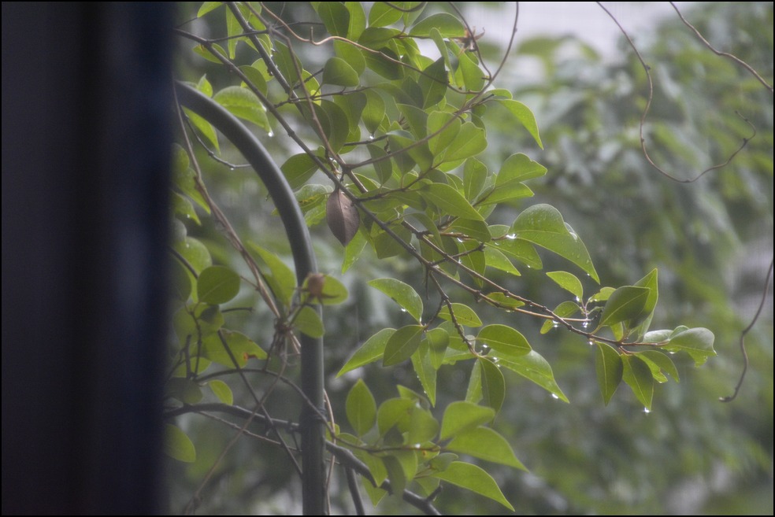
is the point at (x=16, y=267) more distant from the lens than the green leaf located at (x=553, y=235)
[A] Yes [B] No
B
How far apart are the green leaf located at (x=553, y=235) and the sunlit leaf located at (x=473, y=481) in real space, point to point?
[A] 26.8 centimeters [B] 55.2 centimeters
A
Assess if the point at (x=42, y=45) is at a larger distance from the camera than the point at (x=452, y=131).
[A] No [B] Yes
A
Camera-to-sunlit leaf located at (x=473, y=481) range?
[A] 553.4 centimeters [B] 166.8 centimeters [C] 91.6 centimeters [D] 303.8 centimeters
C
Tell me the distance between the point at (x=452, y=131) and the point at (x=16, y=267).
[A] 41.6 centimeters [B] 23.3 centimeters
A
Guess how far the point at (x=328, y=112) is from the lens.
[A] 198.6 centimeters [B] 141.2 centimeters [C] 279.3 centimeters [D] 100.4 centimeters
D
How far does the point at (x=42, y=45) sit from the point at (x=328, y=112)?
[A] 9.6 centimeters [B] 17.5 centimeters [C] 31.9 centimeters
C
